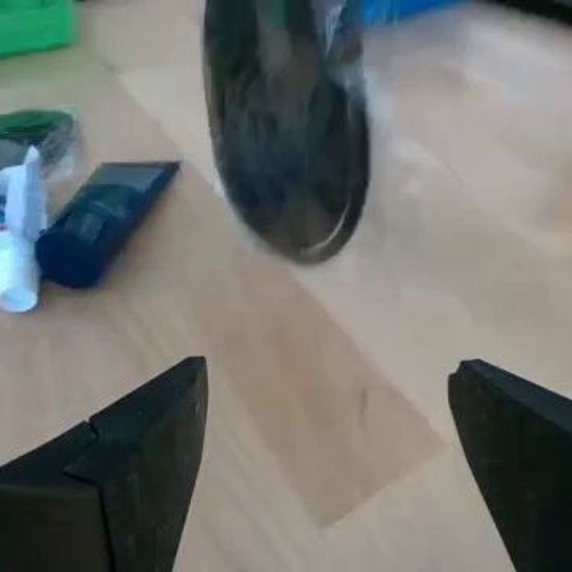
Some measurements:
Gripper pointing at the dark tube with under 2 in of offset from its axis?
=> no
